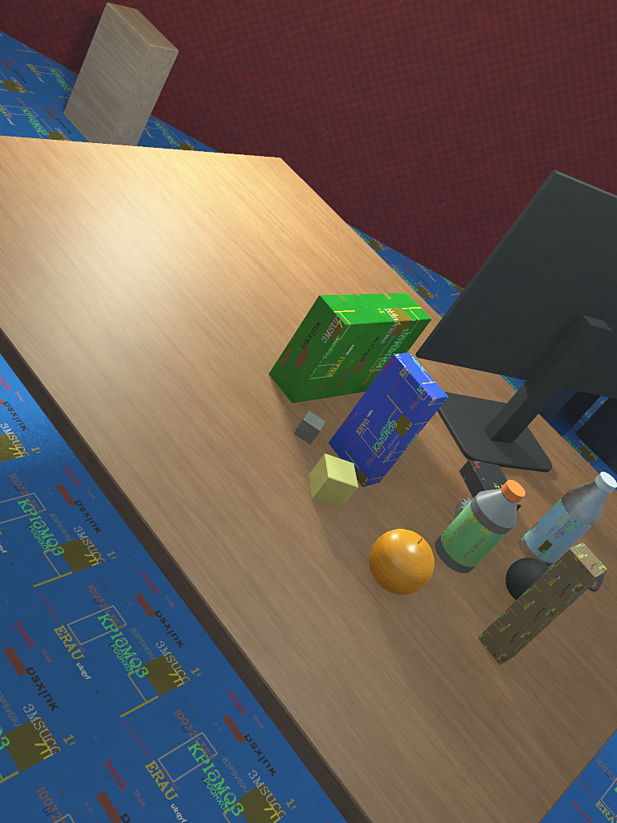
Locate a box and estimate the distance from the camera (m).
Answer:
[542, 603], 1.134 m

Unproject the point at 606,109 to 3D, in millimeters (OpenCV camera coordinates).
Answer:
(1207, -1223, 3707)

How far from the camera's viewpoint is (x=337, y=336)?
4.295 ft

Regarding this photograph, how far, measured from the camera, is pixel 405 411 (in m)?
1.254

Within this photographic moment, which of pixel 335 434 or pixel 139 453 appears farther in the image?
pixel 335 434

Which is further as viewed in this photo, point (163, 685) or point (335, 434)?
point (163, 685)

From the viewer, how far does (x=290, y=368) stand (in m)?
1.377

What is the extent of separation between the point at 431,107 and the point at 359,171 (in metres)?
0.399

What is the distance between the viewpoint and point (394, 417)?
1.268m

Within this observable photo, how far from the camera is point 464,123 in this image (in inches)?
148.83

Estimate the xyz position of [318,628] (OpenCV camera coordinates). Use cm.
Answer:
(1.2, 25.4, 107.0)

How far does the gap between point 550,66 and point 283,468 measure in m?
2.948

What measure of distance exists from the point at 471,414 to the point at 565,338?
227 mm

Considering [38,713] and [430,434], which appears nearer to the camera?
[430,434]

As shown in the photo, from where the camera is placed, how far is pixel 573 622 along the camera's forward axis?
133.9 cm

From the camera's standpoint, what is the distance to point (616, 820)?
2220 millimetres

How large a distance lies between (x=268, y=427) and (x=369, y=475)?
0.160 metres

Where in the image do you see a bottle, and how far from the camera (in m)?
(567, 520), 1.348 m

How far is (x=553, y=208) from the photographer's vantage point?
126.7 cm
